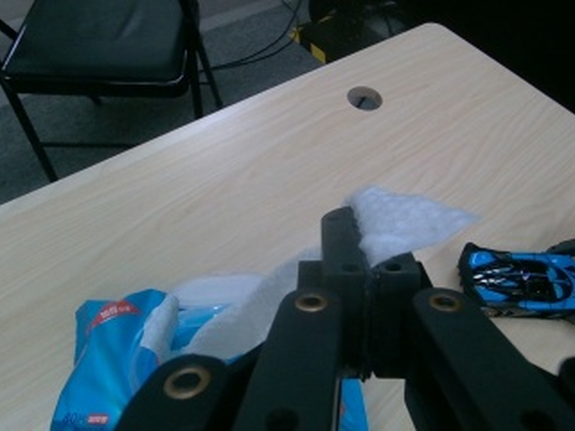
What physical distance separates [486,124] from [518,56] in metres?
0.447

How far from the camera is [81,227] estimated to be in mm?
405

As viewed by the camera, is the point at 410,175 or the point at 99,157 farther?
the point at 99,157

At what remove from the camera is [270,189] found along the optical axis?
1.447ft

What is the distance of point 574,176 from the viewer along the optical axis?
475mm

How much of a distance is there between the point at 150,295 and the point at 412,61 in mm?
498

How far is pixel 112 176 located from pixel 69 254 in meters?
0.096

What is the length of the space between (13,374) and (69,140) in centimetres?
114.9

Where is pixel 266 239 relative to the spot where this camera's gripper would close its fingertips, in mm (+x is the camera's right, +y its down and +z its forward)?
(-39, 18, 294)

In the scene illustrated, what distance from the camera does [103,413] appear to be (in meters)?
0.256

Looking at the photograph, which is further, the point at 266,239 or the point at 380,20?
the point at 380,20

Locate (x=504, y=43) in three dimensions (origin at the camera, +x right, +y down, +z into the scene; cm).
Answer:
(49.0, -38.9, 84.1)

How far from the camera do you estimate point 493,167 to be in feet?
1.562

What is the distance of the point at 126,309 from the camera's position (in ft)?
0.995

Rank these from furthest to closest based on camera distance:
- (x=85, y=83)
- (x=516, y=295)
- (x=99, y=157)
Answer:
(x=99, y=157) > (x=85, y=83) > (x=516, y=295)

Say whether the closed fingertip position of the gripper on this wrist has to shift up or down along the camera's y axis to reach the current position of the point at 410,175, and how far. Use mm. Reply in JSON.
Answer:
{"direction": "up", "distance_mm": 56}

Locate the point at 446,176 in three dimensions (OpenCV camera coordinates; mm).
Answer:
(195, -47, 464)

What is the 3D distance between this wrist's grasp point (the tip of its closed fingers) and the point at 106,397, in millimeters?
229

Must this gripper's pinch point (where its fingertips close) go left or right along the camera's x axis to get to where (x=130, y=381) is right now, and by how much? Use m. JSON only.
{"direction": "left", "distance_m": 0.124}

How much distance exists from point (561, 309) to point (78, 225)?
481 millimetres

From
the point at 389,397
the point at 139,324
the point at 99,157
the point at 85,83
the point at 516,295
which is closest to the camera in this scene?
the point at 139,324

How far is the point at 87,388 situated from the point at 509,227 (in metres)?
0.430

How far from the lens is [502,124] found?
519 millimetres

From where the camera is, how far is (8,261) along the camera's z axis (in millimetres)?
382

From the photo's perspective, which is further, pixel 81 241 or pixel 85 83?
pixel 85 83

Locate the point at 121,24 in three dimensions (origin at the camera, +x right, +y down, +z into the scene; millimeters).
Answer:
(-392, -455, 955)

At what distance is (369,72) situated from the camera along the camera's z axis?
56.2 centimetres
